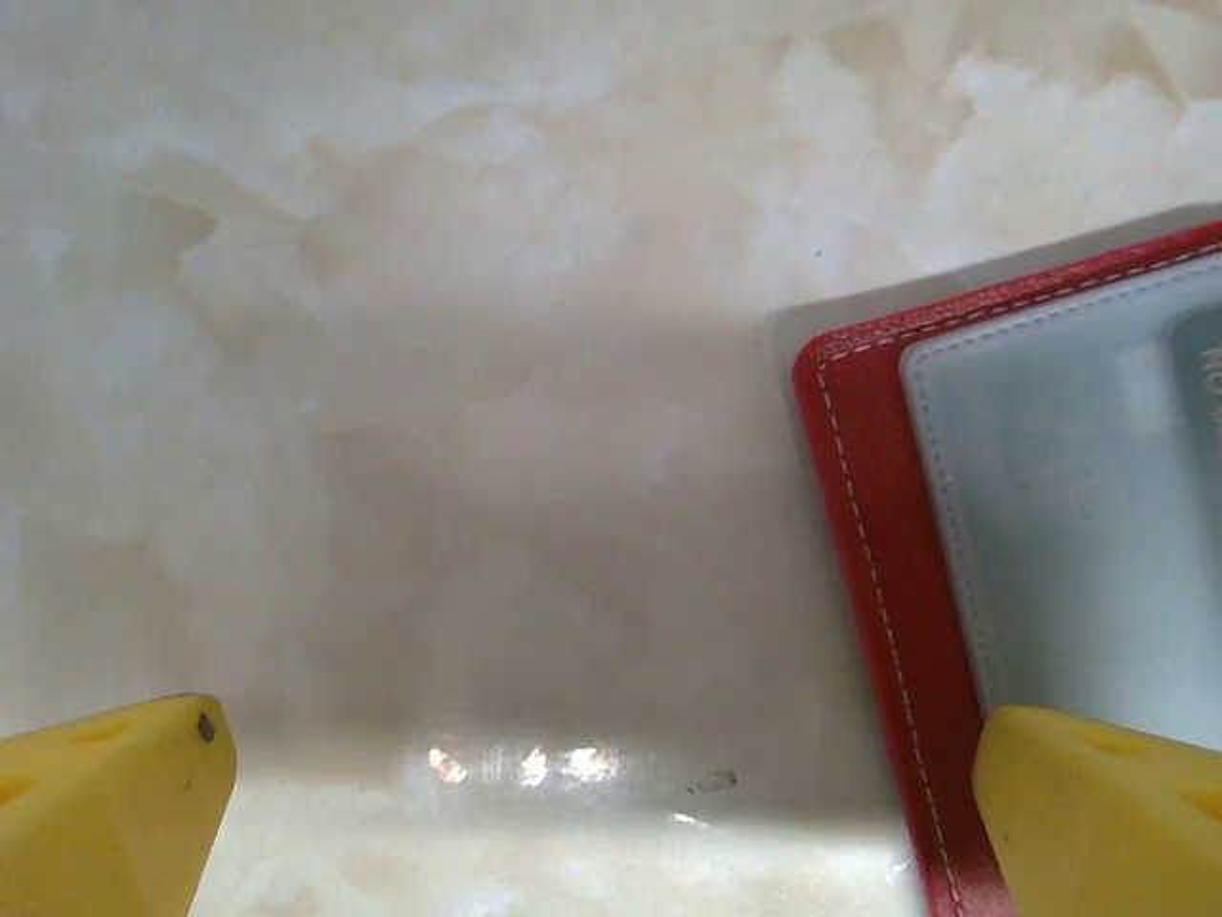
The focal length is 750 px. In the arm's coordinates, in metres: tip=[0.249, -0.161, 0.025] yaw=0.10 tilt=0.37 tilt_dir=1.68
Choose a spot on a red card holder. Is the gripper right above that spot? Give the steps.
Red card holder: at (846, 373)
Going straight down, the gripper lands at: (605, 696)
Offset right in the picture ≈ 0.032 m
Offset up in the picture ≈ 0.046 m
Picture right, in the arm's axes = (cos(yaw), sin(yaw)) = (cos(0.10), sin(0.10)) = (0.995, 0.100)
Picture up, in the arm's axes = (-sin(yaw), cos(yaw)) = (-0.100, 0.995)
Move = offset right · picture right + offset up · picture up = 0.032 · (0.995, 0.100) + 0.046 · (-0.100, 0.995) = (0.027, 0.049) m
New position = tip + move = (0.249, -0.161) + (0.027, 0.049) = (0.276, -0.112) m
Distance to move = √(0.027² + 0.049²) = 0.056 m
Lined up (within 0.02 m)? 0.056 ≥ 0.02, so no
